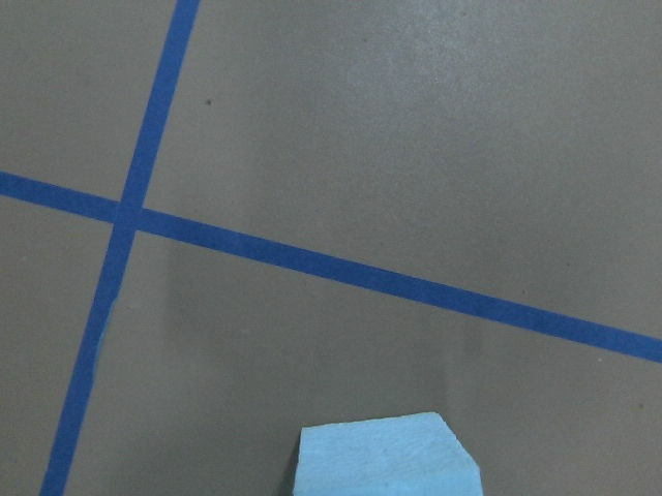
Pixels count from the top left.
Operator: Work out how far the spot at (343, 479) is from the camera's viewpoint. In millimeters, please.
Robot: 149
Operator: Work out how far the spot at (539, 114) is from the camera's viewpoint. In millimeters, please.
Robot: 207
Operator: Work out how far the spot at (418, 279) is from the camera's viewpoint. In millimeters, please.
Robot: 205
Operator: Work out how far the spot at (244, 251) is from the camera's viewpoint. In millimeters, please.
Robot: 205
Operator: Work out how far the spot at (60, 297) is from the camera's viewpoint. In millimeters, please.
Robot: 203
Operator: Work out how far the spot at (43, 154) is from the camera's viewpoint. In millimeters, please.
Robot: 204
